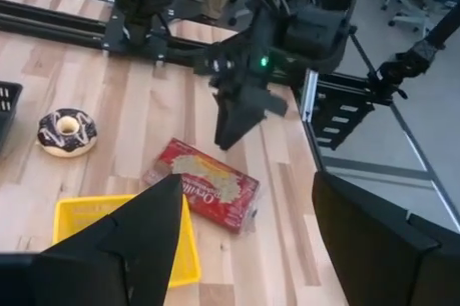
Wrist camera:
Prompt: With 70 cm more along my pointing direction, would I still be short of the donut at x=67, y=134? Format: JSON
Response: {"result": false}

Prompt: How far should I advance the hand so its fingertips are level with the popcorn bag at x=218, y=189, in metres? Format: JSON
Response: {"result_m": 0.349}

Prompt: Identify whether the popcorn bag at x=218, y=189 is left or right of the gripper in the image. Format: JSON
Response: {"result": "left"}

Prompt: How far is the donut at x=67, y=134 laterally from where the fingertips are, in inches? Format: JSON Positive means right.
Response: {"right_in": -9.3}

